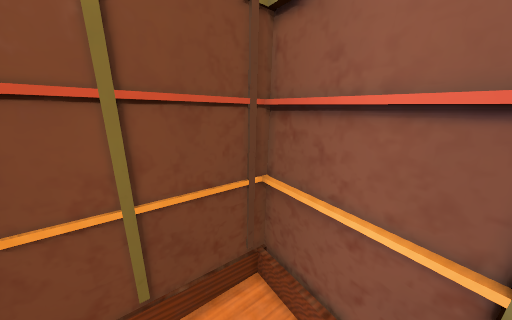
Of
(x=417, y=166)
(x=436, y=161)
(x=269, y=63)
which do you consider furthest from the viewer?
(x=269, y=63)

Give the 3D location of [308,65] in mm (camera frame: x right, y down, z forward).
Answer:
(154, -278, 541)

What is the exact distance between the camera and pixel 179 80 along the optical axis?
50.0cm

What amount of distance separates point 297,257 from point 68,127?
771mm

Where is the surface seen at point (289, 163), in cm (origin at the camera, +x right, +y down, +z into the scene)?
(12.0, 1.3, 66.1)

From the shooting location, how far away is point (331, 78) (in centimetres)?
49.0

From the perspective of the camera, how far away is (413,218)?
1.276 feet

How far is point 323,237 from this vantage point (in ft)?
1.920

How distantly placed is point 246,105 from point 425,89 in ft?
1.516

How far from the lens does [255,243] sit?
834mm

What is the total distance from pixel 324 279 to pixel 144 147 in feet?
2.241

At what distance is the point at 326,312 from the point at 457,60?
71.3 centimetres

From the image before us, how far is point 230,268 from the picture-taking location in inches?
29.53

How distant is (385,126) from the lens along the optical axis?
40.6 cm

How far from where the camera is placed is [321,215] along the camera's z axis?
0.580 m

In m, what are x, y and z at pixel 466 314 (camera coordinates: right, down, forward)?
(0.393, 0.289, 0.344)

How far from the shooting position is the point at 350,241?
51.2 cm

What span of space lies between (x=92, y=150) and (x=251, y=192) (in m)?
0.495

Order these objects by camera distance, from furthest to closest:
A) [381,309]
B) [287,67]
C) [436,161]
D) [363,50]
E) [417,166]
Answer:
[287,67] > [381,309] > [363,50] > [417,166] > [436,161]

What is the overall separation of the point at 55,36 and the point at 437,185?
78.7cm

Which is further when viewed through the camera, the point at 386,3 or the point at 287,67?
the point at 287,67

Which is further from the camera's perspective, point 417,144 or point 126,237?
point 126,237

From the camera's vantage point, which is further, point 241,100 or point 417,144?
point 241,100
